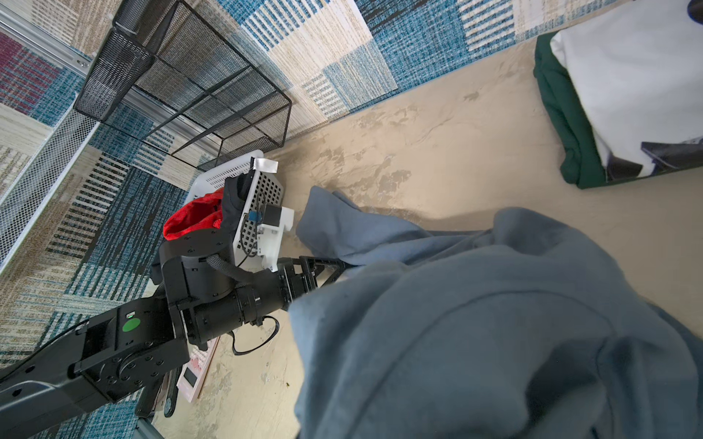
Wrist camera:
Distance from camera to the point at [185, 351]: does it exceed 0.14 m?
yes
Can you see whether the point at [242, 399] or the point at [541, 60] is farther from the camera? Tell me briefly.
The point at [242, 399] is more distant.
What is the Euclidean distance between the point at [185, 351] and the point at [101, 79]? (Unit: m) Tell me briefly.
About 0.47 m apart.
